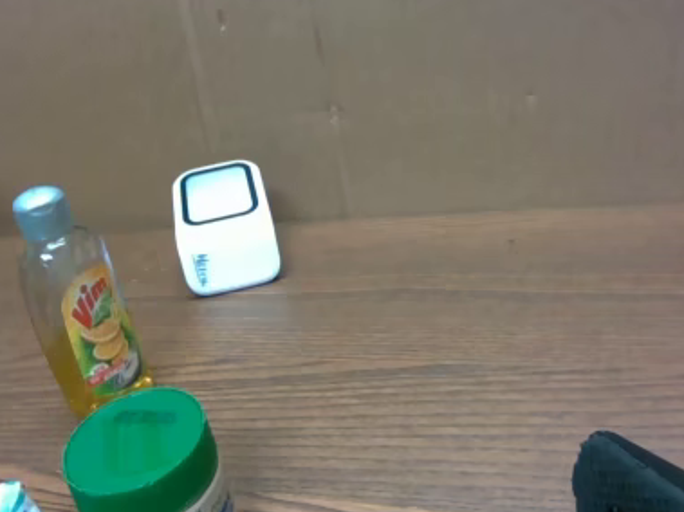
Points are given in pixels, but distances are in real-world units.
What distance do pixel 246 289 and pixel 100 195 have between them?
30.3 centimetres

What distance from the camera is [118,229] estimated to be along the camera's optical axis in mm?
739

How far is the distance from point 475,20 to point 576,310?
0.901ft

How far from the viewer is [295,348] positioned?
0.449 metres

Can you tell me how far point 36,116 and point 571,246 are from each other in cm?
62.1

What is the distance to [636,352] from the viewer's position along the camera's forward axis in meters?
0.392

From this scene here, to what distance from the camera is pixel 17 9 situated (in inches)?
24.79

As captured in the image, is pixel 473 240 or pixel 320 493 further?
pixel 473 240

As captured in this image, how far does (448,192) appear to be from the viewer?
61.8cm

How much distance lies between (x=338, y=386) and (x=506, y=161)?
30.9 centimetres

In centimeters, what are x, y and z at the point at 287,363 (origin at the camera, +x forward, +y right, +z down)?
(43.3, -4.1, 7.9)

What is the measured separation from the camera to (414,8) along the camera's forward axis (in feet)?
1.772

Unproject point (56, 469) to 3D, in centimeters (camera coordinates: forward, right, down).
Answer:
(36.3, -18.3, 13.7)

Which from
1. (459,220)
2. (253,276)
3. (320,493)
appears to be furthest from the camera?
(459,220)

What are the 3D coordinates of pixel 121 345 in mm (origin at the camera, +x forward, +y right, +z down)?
(383, -148, 60)

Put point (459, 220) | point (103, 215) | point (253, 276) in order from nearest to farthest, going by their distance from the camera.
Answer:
point (253, 276)
point (459, 220)
point (103, 215)

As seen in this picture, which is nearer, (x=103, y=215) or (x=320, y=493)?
(x=320, y=493)

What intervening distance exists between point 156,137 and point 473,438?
49.7 centimetres

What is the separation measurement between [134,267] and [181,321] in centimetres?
15.2

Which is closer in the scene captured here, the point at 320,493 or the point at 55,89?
the point at 320,493

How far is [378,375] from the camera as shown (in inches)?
16.01

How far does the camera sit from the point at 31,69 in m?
0.662

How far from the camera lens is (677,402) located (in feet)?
1.146
